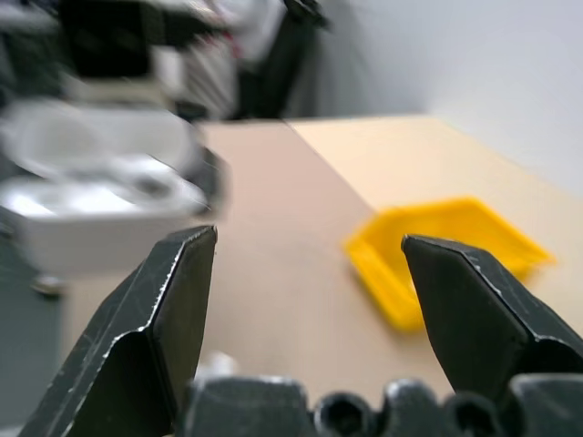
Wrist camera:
| estimated depth of pixel column 427, row 223 | 39.0 cm |
| pixel column 471, row 267 z distance from camera | 7.1 cm |
| measured depth of pixel column 169, row 421 | 6.7 cm |
| more remote of pixel column 456, row 228 and pixel column 94, row 87 | pixel column 456, row 228 |
| pixel column 92, row 333–pixel column 94, row 87 distance | 12.8 cm |
